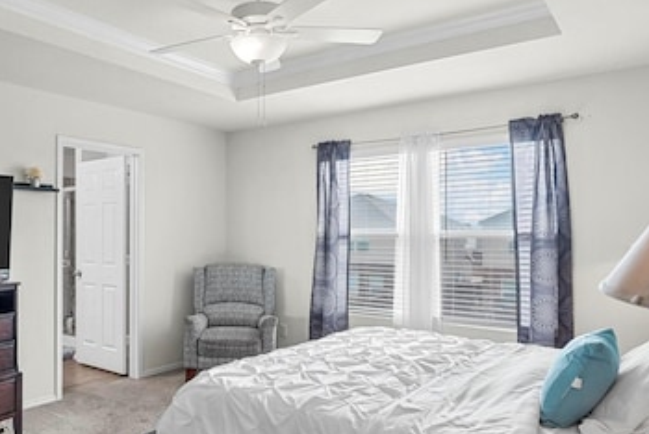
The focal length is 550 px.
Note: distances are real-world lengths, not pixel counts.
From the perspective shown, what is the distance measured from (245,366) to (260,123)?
322 centimetres

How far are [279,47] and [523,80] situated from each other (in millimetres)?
2282

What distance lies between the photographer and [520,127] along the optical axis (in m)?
4.45

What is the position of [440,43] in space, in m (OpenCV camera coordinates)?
(0.72, -1.13, 3.82)

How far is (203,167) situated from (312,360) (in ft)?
10.6

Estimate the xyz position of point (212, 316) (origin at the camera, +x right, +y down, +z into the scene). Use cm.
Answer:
(-110, 96, 521)

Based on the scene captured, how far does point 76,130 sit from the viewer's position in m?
4.35

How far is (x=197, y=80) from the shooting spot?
4287 mm

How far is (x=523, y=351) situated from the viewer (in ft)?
11.1

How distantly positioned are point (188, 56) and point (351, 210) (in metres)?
2.06

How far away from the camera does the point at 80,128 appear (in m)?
4.38

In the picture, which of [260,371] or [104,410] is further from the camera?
[104,410]

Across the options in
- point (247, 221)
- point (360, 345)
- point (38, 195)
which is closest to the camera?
point (360, 345)

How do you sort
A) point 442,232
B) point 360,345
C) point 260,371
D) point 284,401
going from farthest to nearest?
point 442,232 → point 360,345 → point 260,371 → point 284,401

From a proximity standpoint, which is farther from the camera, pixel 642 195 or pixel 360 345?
pixel 642 195

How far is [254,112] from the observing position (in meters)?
5.03

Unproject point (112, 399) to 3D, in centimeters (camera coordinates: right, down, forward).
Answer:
(-174, 149, 426)

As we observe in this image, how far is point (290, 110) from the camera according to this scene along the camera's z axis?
504 cm

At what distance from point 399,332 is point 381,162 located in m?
1.80

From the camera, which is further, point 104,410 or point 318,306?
point 318,306

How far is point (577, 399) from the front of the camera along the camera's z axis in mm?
2219

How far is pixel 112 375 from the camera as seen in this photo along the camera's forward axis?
5026 millimetres

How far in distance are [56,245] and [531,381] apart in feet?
11.4
